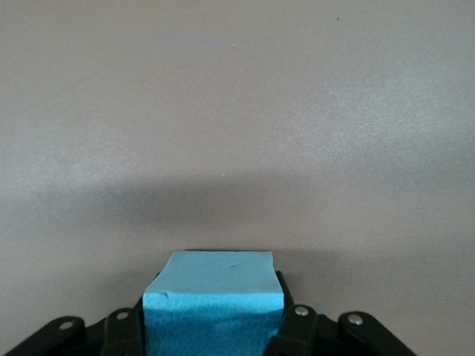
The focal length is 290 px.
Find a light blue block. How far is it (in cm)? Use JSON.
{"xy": [213, 303], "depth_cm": 11.6}
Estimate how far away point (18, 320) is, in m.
0.190
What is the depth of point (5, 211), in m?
0.187
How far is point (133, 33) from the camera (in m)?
0.172
